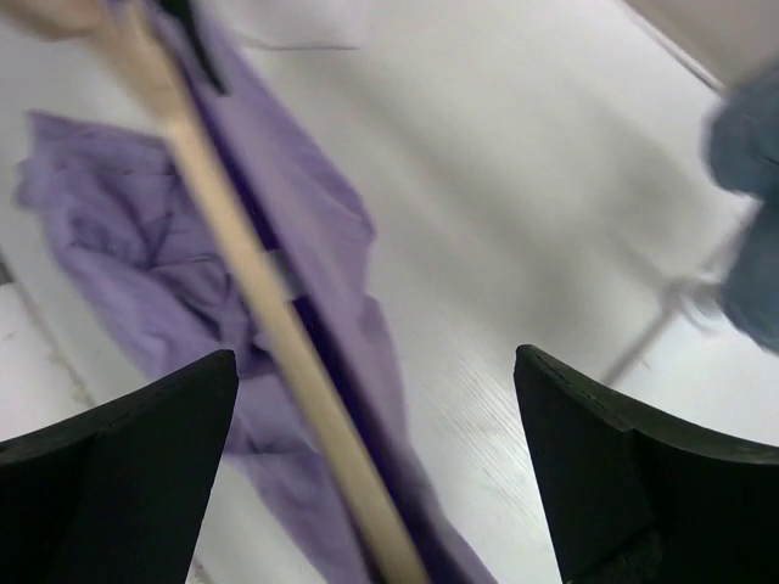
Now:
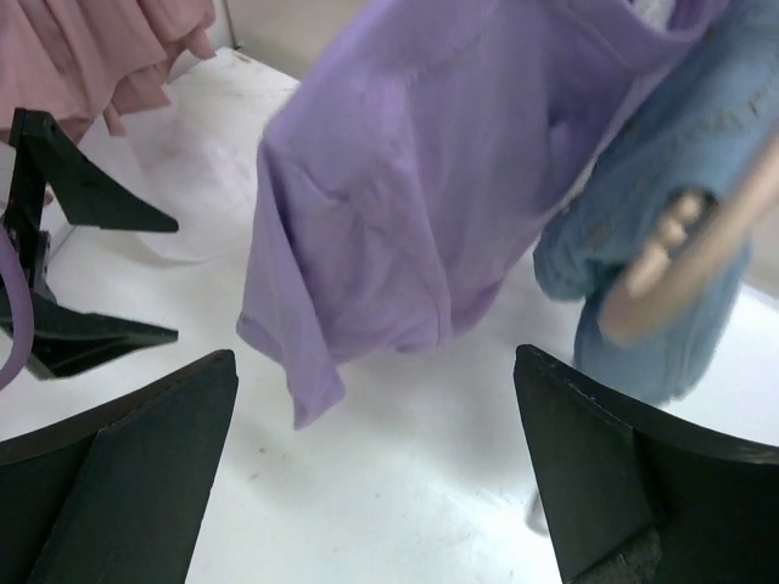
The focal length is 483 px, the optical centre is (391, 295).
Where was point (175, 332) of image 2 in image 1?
[222, 81]
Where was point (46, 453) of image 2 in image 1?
on the gripper
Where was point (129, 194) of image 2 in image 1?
out of view
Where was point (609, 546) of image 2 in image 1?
on the gripper
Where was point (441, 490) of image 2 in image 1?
[474, 373]
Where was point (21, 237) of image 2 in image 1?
out of view
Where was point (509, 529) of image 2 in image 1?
hidden
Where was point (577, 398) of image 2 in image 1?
on the gripper
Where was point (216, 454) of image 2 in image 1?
on the gripper
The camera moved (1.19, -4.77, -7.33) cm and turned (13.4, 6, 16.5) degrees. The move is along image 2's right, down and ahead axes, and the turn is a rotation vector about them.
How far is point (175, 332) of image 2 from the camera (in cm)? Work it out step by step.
Match in image 1: (222, 81)
Lens distortion: small
With the camera's turn undone = (222, 81) rotated by (-13.4, -6, -16.5) degrees = (138, 259)
Disparity in y = 259 - 332 = -73 px
Pixels from centre = 259 - 295 = -36 px
Depth = (focal length * move down - pixels from centre * move ahead) / disparity = (483 * (-4.77) - (-36) * (-7.33)) / (-73) = (-2303.91 - 263.88) / (-73) = -2567.79 / (-73) = 35.2 cm
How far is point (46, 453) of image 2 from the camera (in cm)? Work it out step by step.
Match in image 1: it moves with the camera, so can't triangulate
Estimated depth ~ 7.2 cm
